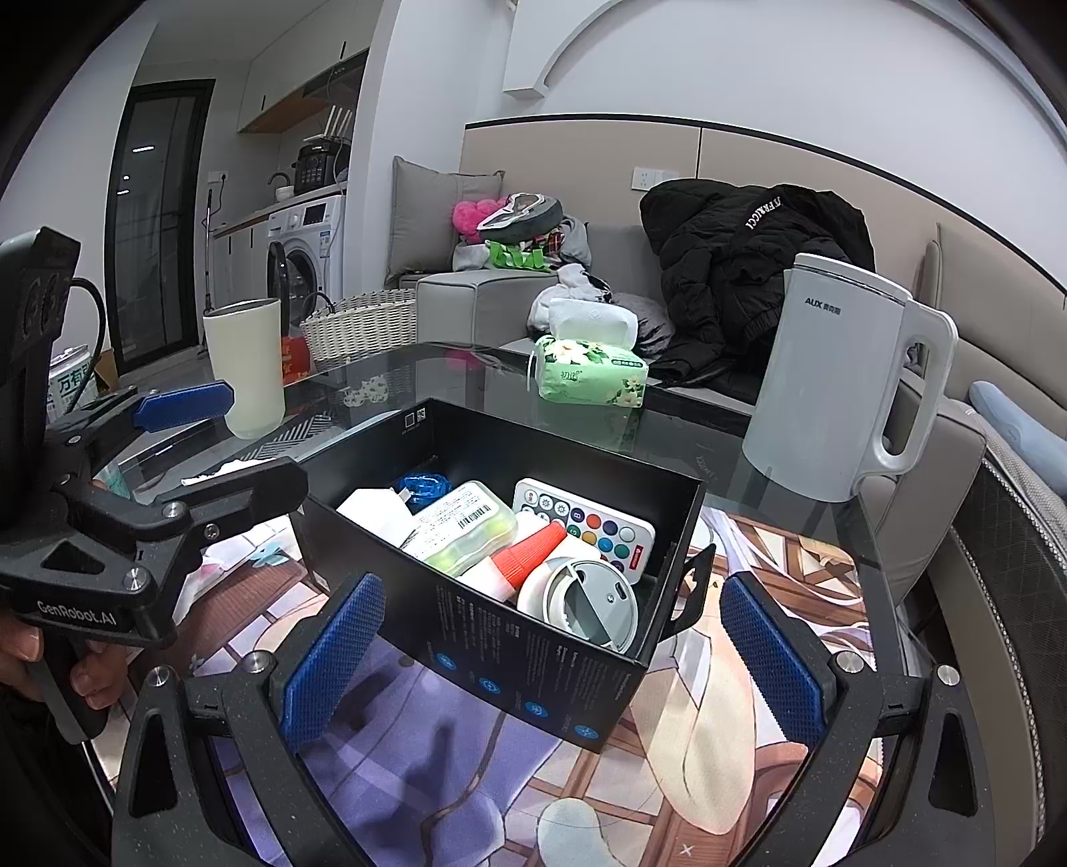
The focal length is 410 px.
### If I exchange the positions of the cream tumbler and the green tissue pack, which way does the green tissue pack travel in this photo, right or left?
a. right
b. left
b. left

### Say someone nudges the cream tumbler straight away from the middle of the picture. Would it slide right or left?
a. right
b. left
b. left

